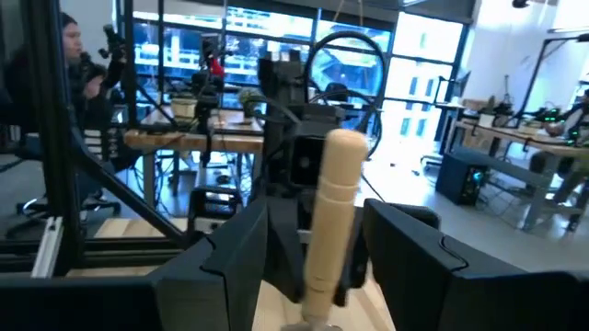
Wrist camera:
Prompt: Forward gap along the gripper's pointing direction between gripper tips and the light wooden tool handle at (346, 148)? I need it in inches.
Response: 0.3 inches.

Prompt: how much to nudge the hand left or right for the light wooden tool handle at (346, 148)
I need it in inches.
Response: Right: 0.4 inches.

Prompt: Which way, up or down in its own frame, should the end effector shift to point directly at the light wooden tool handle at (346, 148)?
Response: Up.

